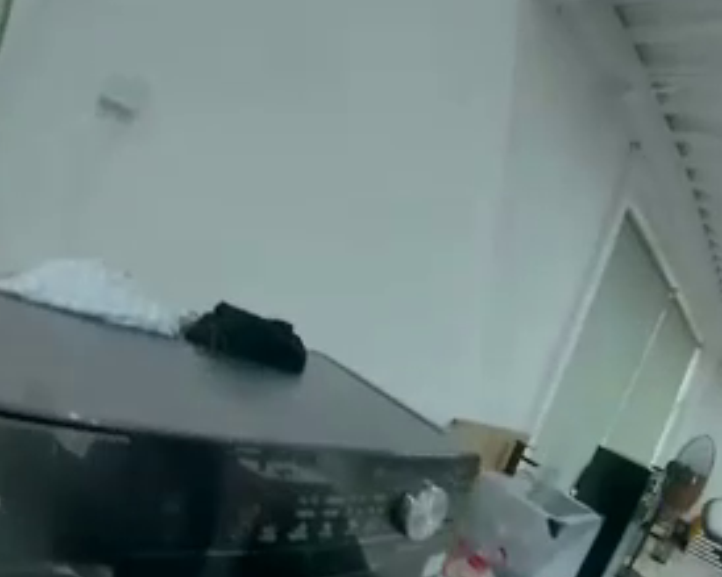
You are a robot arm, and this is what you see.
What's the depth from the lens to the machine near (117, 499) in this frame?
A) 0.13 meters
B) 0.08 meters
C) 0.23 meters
C
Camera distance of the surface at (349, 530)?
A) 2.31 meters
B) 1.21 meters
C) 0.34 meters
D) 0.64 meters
C
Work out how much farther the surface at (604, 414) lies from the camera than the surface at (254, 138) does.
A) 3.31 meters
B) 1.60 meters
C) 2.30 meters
B
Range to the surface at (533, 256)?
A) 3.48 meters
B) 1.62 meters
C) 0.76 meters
B
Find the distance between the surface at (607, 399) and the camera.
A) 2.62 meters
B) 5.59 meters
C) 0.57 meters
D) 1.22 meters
A
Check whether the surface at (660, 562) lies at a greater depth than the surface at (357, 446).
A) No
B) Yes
B
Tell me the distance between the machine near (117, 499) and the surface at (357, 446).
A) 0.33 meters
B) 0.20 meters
B
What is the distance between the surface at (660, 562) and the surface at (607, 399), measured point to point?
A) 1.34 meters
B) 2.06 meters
B
